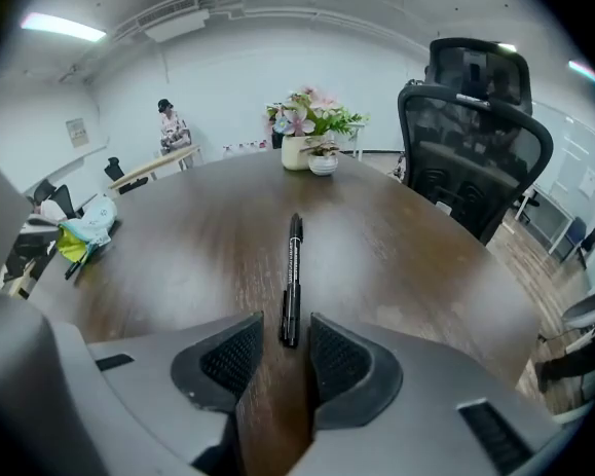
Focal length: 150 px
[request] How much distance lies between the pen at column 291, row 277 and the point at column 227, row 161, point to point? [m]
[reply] 0.547
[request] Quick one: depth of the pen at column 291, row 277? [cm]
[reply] 13.4
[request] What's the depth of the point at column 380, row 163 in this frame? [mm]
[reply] 2886
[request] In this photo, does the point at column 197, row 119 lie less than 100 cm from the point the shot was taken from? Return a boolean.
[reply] false
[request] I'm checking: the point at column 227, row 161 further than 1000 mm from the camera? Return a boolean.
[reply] false
